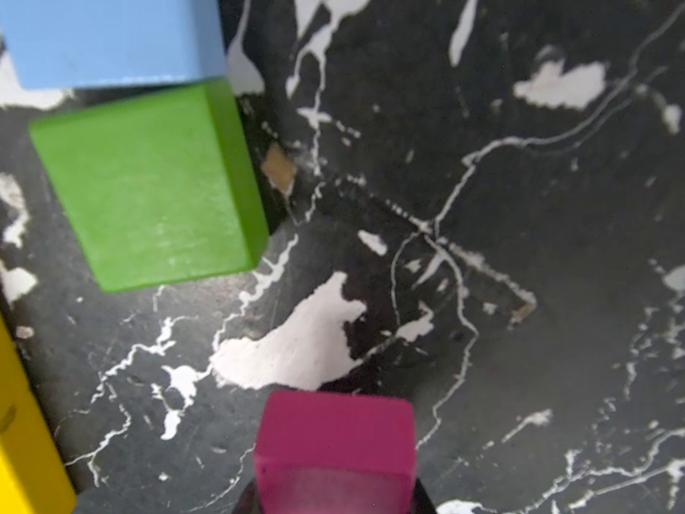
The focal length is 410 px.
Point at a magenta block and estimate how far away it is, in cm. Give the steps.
Position in the image: (337, 444)
Endpoints: (259, 495), (409, 507)
Span in the image = √((409 - 259)² + (507 - 495)²) = 150 px
Real span ≈ 2.8 cm
Distance = focal length · real span / span in the image = 410 · 2.8 / 150 = 7.7 cm
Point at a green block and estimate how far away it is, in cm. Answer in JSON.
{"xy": [147, 161], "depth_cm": 6.6}
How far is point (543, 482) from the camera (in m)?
0.113
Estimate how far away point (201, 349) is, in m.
0.099
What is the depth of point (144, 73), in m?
0.059
